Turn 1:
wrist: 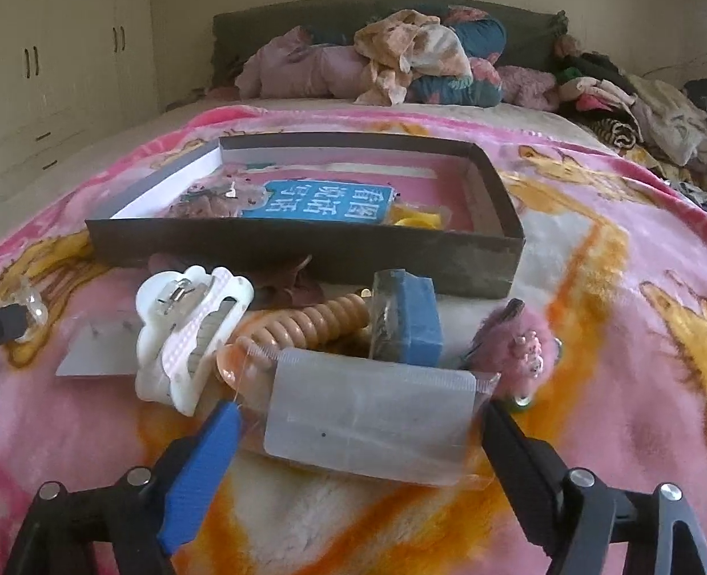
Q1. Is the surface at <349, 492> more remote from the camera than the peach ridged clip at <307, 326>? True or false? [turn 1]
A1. False

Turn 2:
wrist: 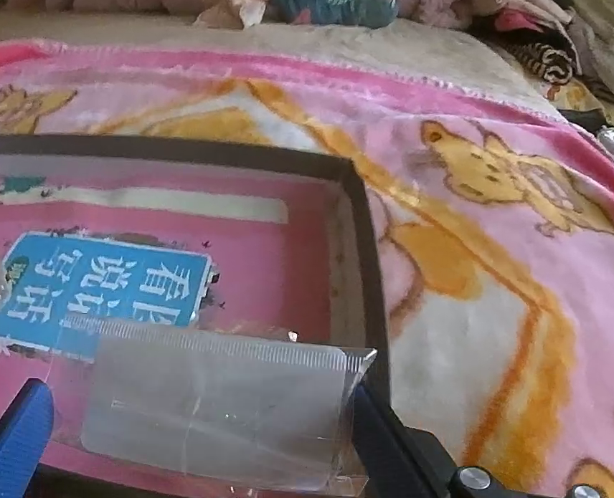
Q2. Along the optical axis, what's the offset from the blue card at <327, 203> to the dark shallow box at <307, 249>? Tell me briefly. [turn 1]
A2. That's about -96 millimetres.

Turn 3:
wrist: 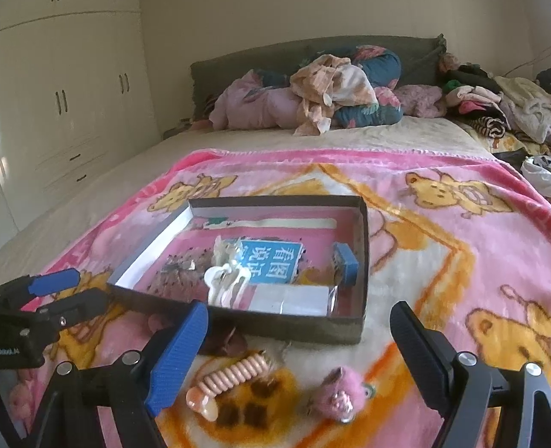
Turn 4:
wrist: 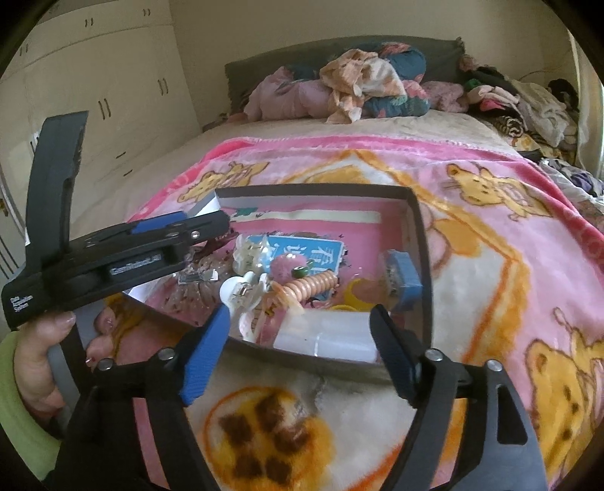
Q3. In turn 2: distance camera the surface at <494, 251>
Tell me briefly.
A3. I'd say 294 millimetres.

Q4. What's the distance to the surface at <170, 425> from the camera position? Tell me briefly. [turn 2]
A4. Somewhere near 102 millimetres.

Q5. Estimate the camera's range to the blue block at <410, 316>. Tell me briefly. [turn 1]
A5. I'd estimate 124 millimetres.

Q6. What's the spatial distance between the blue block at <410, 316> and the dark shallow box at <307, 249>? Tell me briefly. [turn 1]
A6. My estimate is 82 millimetres.

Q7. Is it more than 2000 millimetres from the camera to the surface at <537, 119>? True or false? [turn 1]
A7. False

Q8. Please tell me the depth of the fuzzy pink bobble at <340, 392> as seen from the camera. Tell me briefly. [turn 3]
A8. Estimated at 139 millimetres.

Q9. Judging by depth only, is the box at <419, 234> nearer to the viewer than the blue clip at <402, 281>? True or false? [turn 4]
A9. False

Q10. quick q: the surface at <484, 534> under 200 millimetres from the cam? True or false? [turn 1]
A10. True

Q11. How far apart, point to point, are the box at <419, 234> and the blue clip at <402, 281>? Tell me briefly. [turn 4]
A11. Estimated: 79 millimetres.

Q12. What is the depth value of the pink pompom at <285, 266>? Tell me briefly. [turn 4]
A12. 198 millimetres.

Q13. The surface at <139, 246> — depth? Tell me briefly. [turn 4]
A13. The camera is 99 millimetres from the surface at <139, 246>.

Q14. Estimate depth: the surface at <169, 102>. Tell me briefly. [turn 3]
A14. It's about 2487 millimetres away.

